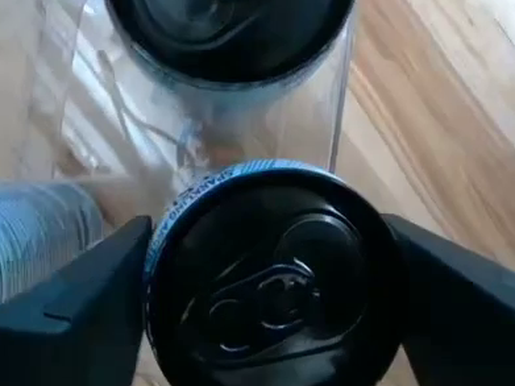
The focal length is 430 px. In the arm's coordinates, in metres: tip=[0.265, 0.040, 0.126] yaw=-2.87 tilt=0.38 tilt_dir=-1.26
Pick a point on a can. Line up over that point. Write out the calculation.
Can: at (277, 277)
Where the gripper would land: (269, 233)
Error right in the image ≈ 0.000 m
Error up in the image ≈ -0.005 m
Image right, in the arm's axes = (cos(yaw), sin(yaw)) = (cos(-2.87), sin(-2.87)) = (-0.963, -0.268)
Image up, in the arm's axes = (-sin(yaw), cos(yaw)) = (0.268, -0.963)
Move = error right · image right + error up · image up = 0.000 · (-0.963, -0.268) + (-0.005) · (0.268, -0.963) = (-0.001, 0.005) m
New position = tip + move = (0.265, 0.040) + (-0.001, 0.005) = (0.264, 0.045) m
Distance to move = √((-0.001)² + 0.005²) = 0.005 m
Lined up already (within 0.02 m)? 0.005 < 0.02, so yes
